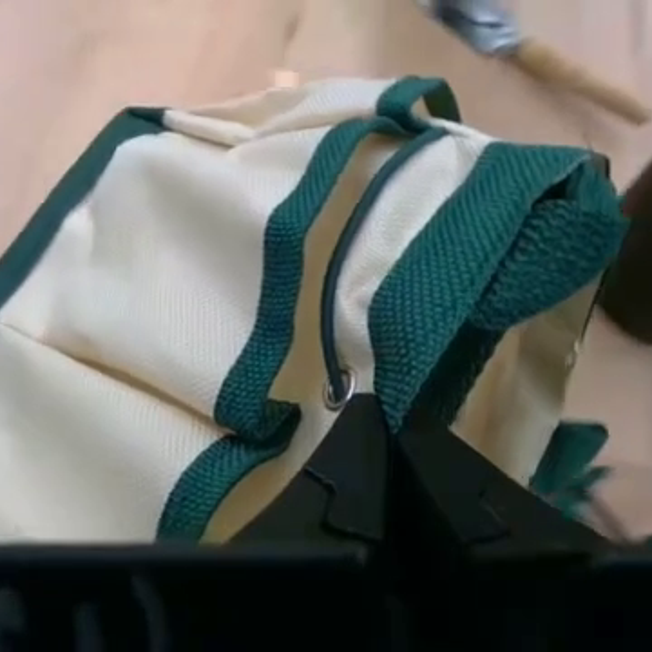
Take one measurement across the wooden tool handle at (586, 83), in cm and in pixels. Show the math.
Real size ≈ 9.5 cm
Edge pixels: (517, 49), (651, 116)
Size in the image = √((651 − 517)² + (116 − 49)²) = 150 px
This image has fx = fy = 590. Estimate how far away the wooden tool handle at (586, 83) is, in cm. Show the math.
Depth = focal length × real size / size in the image = 590 × 9.5 / 150 = 37.4 cm
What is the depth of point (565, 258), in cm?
11.2
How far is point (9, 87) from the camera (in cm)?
25.7
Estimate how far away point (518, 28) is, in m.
0.39
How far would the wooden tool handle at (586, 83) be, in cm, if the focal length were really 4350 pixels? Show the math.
Depth = focal length × real size / size in the image = 4350 × 9.5 / 150 = 275.5 cm
